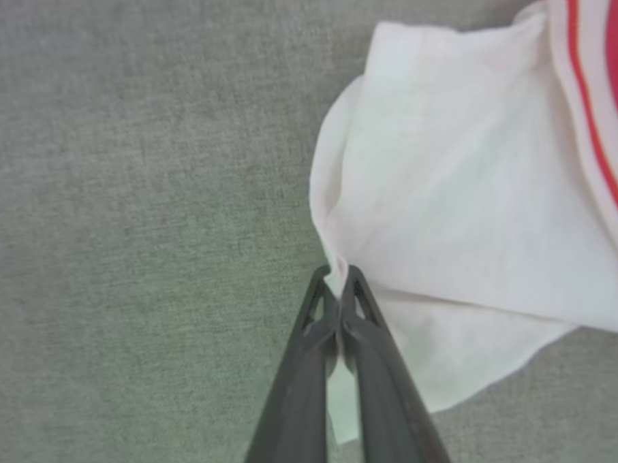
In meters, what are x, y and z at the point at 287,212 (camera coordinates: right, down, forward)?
(-0.006, -0.006, 0.104)

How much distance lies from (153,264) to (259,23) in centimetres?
8.2

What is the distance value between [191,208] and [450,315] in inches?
3.40

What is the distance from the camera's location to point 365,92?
3.60 inches

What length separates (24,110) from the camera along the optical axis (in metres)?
0.11

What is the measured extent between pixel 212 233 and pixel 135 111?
4.5 cm

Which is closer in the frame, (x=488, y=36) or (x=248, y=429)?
(x=488, y=36)

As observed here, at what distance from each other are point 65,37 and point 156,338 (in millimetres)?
102

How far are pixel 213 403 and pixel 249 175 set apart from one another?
0.08 metres

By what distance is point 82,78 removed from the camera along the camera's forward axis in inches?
4.32

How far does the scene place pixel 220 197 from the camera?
0.11 metres

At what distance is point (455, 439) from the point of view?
112 mm

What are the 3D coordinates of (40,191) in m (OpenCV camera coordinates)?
(-0.089, -0.013, 0.116)

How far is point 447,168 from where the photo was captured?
0.305ft

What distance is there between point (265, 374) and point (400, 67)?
0.342ft

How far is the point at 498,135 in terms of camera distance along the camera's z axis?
92mm

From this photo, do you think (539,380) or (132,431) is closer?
(539,380)

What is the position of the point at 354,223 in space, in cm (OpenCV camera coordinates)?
(1.3, -0.2, 9.5)

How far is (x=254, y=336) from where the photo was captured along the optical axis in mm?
111

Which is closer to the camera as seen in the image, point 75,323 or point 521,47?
point 521,47

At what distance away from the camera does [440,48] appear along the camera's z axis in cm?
8.8
